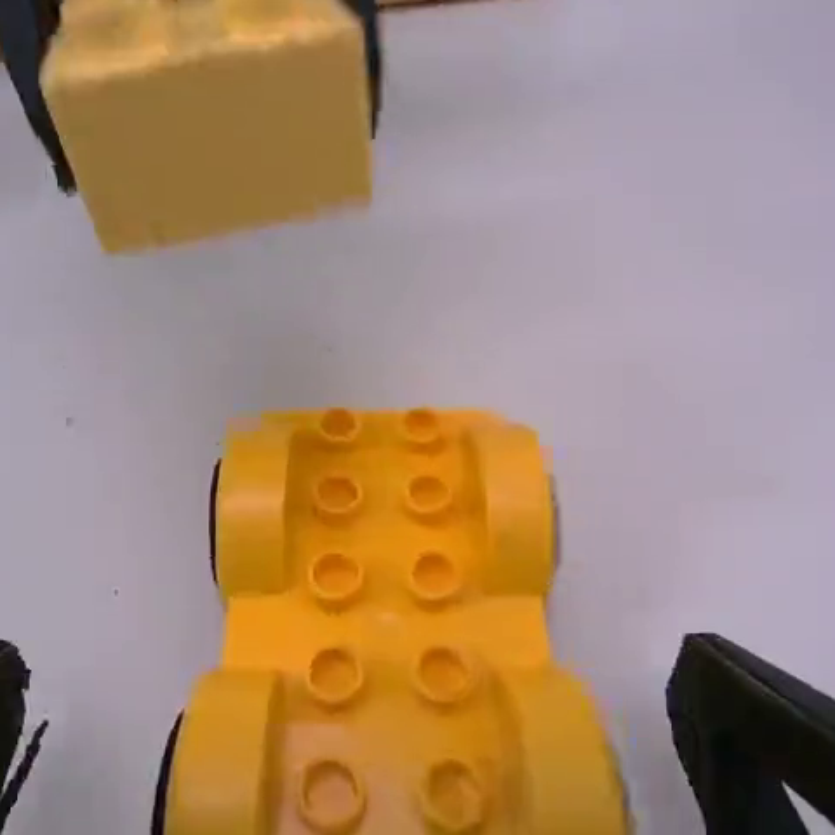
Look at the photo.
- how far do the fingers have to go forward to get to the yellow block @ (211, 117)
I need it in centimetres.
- 0.7 cm
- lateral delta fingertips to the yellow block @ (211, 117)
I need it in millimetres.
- left by 15 mm
